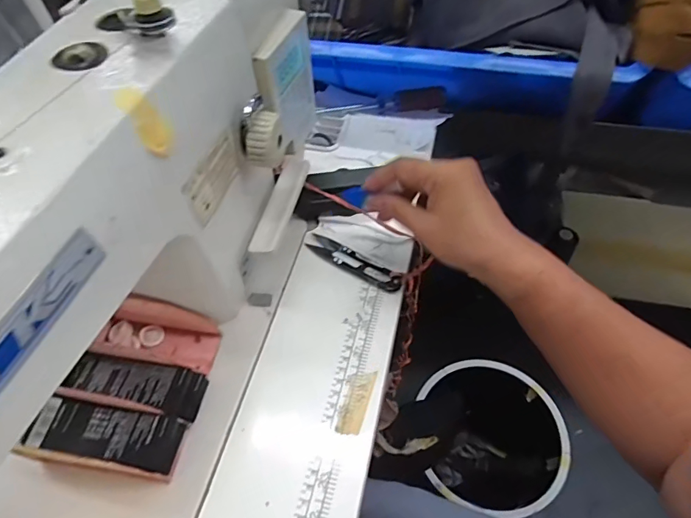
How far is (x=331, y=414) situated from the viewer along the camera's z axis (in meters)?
0.35

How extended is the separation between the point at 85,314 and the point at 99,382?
0.411ft

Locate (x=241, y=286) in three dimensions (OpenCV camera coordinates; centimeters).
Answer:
(-9.0, 2.4, 39.3)

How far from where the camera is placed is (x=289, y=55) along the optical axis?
373mm

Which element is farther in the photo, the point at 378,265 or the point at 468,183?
the point at 378,265

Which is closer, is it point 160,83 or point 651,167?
point 160,83

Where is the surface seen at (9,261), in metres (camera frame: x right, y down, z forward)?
(-0.136, 0.001, 0.184)

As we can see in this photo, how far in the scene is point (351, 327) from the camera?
1.279ft

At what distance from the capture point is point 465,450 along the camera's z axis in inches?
40.64

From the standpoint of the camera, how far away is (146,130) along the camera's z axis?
241 millimetres

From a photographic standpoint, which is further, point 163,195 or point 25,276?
point 163,195

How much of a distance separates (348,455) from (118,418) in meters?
0.17

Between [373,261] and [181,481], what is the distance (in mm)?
236

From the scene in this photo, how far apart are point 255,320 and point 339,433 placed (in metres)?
0.12

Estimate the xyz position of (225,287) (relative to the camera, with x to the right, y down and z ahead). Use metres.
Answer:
(-0.097, 0.023, 0.366)

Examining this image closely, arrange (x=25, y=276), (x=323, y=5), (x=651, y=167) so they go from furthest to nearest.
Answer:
(x=651, y=167) > (x=323, y=5) > (x=25, y=276)

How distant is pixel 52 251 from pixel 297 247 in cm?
25.5

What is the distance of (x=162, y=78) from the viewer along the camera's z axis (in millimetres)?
254

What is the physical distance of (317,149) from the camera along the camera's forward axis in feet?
1.68

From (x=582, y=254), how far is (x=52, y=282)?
111.7 cm

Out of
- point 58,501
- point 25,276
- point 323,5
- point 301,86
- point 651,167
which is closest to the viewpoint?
point 25,276

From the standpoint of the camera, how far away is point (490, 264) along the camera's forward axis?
13.39 inches

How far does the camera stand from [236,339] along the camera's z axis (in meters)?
0.39
